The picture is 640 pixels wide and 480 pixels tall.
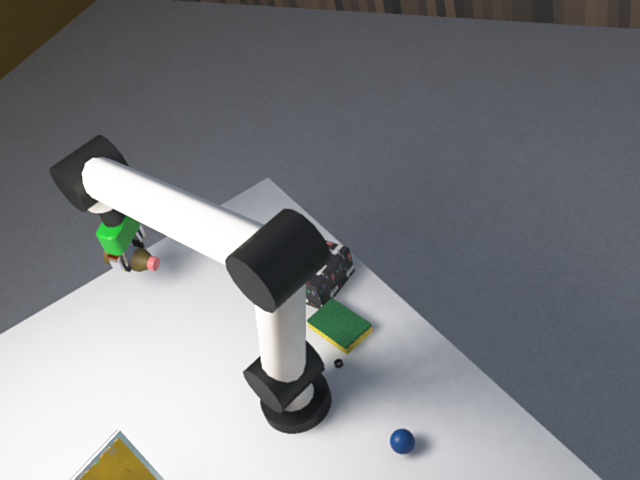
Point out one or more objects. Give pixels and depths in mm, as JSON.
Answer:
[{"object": "ball", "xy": [402, 441], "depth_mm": 1311}]

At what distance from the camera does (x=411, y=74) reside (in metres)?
3.504

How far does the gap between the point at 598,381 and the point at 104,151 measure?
4.992 feet

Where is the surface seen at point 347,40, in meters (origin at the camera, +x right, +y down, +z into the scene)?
(0.134, -0.970, 3.834)

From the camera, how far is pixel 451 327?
246.0 centimetres

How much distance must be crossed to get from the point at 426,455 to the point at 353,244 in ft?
5.028

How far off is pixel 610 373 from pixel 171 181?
1925 millimetres

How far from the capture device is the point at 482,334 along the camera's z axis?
241.5 cm

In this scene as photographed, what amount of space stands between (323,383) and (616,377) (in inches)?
44.77

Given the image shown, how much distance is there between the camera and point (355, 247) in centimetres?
280.6

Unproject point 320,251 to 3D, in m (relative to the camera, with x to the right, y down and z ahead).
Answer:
(0.001, 0.015, 1.055)

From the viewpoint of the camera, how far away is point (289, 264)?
1028 millimetres

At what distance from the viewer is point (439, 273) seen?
8.630 feet

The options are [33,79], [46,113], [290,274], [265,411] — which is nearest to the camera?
[290,274]

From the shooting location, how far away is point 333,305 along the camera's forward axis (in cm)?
157.9

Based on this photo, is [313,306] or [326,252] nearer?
[326,252]

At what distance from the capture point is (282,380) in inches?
52.30

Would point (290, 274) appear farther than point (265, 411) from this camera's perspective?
No
